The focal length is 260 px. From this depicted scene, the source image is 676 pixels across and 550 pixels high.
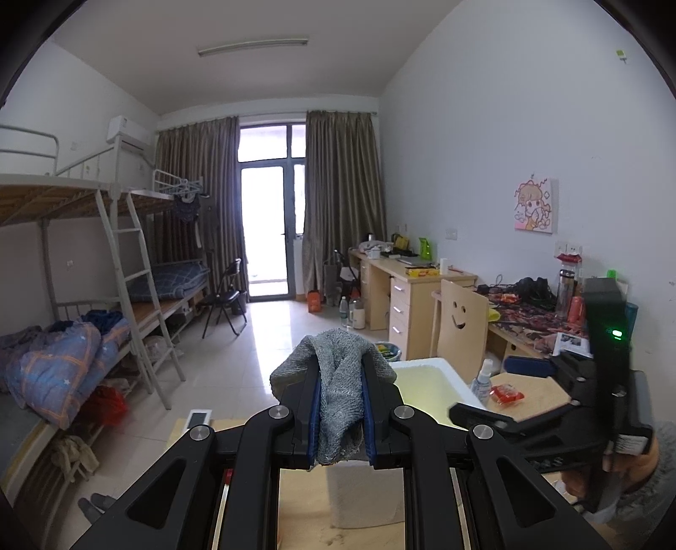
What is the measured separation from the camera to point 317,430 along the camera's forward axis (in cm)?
7.9

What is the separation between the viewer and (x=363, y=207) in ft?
11.358

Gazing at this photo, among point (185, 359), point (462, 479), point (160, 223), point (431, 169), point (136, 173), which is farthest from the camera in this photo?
point (160, 223)

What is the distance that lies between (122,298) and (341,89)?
3640 mm

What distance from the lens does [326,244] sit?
3.469 meters

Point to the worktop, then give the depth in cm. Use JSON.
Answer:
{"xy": [302, 508], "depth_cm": 26.4}

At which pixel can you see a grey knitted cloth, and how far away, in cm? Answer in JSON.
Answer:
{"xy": [338, 376], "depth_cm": 9.8}

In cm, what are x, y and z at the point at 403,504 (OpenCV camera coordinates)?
(7.1, 23.5, 21.4)

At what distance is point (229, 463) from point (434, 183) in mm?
2509

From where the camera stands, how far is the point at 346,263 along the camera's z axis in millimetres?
3446

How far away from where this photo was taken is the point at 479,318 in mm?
889

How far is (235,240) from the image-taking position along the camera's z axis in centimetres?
331.4

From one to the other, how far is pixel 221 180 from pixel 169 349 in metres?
2.439

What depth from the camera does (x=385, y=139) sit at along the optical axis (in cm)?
308.9

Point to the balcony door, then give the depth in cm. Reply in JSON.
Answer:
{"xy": [270, 211], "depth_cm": 346.4}

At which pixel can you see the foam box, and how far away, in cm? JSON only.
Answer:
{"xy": [439, 383], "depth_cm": 32.5}

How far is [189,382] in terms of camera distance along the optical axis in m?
1.664

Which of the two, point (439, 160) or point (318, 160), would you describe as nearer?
point (439, 160)

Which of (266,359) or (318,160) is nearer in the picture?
(266,359)

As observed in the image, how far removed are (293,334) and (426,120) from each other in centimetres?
255.2

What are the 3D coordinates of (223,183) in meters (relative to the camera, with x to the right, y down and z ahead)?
(-1.586, -1.511, 3.060)
